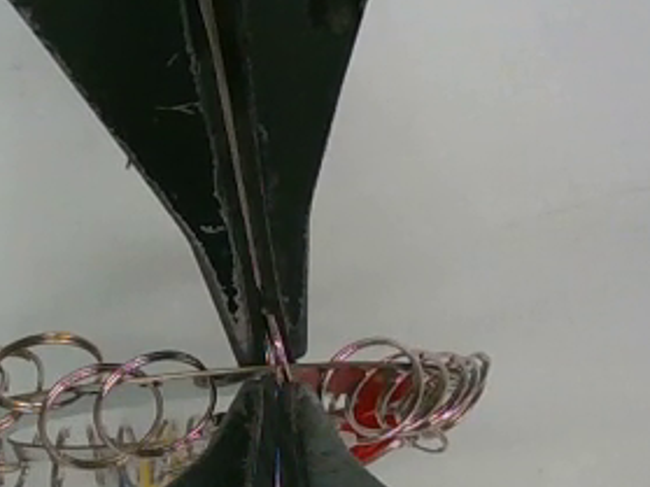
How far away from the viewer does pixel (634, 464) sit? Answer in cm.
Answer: Around 48.1 cm.
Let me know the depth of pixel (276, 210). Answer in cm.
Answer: Around 14.4 cm.
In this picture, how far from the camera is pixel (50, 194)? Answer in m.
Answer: Around 0.415 m.
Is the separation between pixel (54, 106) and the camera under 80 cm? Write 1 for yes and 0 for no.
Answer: 1
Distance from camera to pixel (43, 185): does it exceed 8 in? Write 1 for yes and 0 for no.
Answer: 1
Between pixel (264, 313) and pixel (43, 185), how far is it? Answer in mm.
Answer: Around 282 mm.
